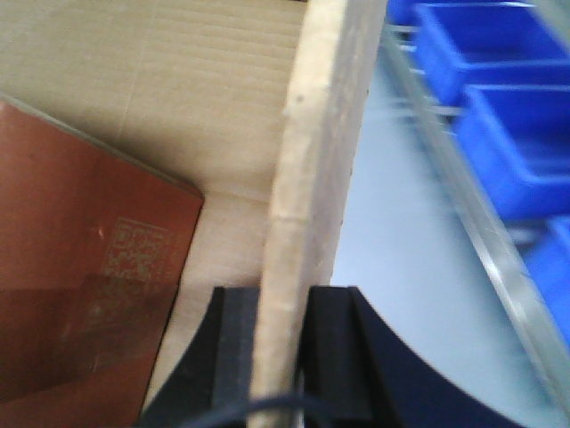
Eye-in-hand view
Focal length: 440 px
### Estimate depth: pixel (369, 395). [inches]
3.0

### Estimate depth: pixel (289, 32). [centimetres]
28.7

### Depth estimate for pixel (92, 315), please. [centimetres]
18.9

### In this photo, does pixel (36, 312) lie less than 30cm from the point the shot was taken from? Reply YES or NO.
YES.

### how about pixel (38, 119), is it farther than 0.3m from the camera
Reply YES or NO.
NO.

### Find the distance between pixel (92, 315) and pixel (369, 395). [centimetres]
14.9

